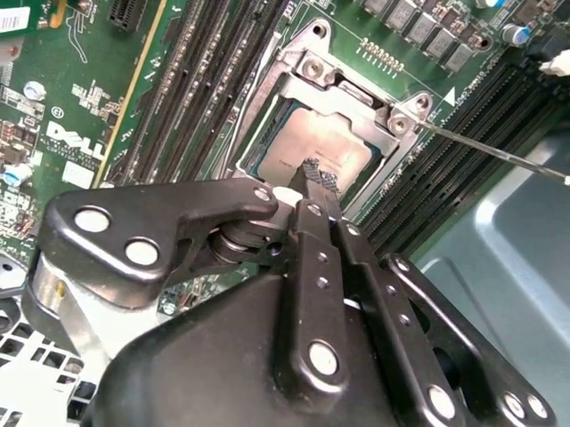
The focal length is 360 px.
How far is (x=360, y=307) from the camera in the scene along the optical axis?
0.094m

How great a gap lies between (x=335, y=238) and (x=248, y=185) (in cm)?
3.5

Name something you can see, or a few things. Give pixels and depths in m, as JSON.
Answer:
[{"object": "cpu", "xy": [303, 141], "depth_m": 0.159}, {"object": "motherboard socket", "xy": [313, 64], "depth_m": 0.143}, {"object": "thin metal lever", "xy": [498, 151], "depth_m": 0.116}]

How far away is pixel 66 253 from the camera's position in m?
0.064

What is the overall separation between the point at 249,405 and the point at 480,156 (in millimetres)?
164

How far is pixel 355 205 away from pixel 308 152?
42 millimetres

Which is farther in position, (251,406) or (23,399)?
(23,399)

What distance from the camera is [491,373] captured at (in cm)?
8.7

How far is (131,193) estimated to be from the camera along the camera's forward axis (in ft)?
0.265

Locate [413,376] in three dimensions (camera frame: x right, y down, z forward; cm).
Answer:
(2.5, 3.2, 6.7)

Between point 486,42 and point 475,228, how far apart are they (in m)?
0.090

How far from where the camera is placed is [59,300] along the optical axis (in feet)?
0.232

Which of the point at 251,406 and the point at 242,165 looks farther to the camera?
the point at 242,165

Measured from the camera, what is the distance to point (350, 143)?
16.0 centimetres

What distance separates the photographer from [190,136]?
0.530 feet

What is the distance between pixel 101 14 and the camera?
5.38 inches

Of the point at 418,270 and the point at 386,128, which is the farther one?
the point at 386,128

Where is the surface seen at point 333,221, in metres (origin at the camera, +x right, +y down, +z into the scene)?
(0.018, 0.003, 0.128)
